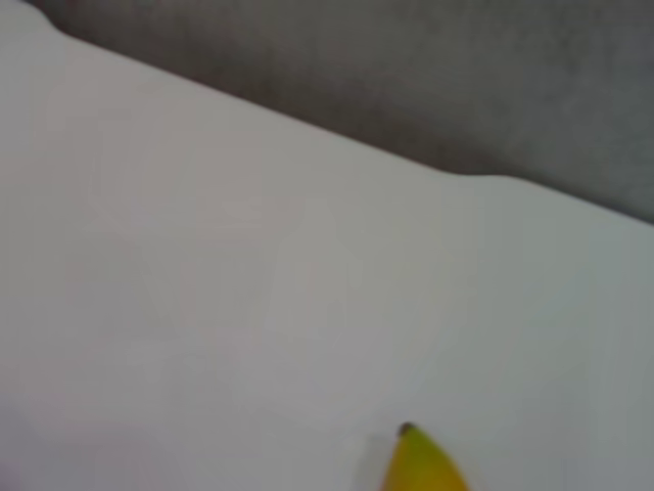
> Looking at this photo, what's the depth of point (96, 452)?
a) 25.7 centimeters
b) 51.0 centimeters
a
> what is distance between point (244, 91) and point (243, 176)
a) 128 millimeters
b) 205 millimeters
a
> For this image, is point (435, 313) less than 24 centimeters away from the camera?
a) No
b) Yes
a
